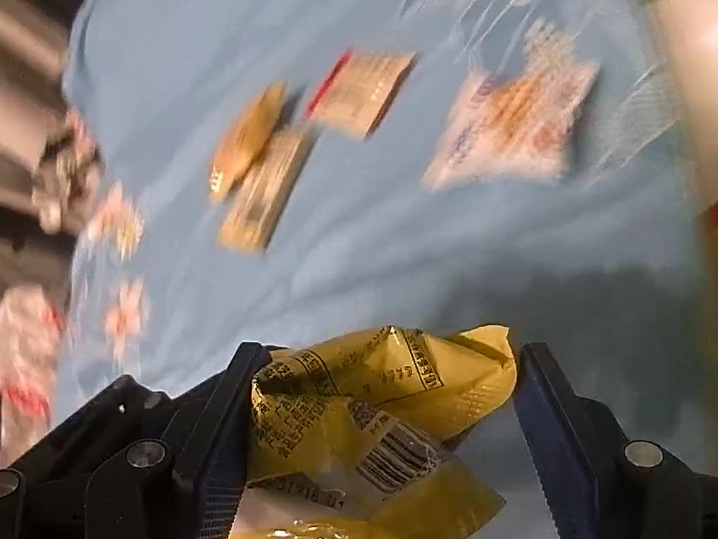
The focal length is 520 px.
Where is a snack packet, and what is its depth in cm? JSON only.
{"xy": [243, 144], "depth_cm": 42.7}
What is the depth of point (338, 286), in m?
0.332
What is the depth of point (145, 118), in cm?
70.3
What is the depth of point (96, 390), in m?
0.469
